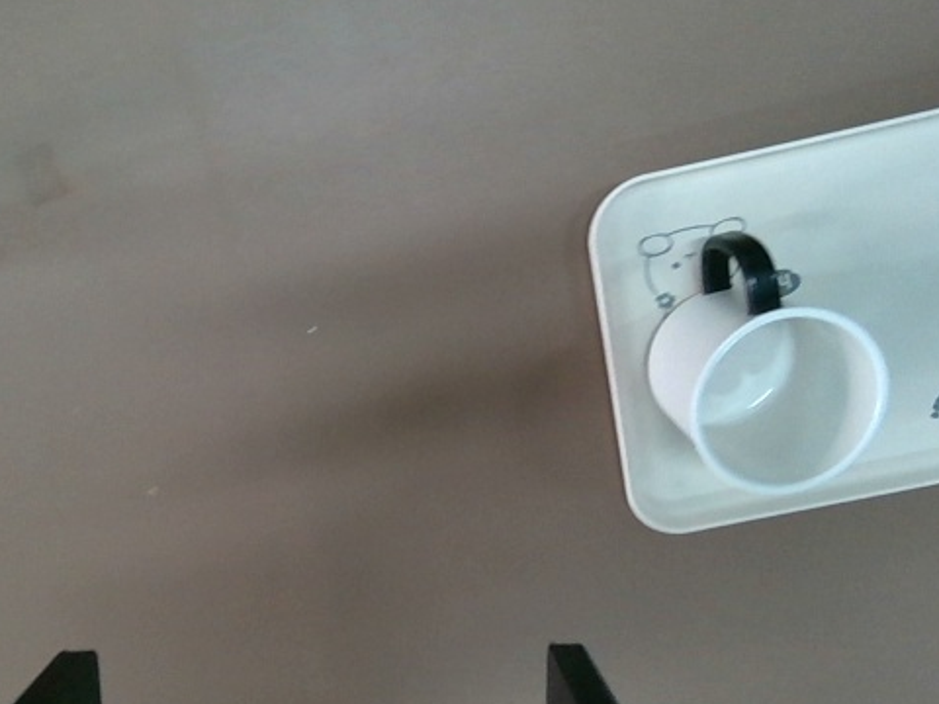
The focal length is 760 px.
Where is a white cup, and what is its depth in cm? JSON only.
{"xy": [775, 390], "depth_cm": 44.9}
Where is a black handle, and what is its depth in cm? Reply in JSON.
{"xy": [724, 247], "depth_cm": 39.2}
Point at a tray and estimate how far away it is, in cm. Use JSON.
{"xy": [875, 214], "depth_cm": 41.8}
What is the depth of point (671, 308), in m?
0.44
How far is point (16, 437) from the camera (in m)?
0.47
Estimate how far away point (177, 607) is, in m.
0.50
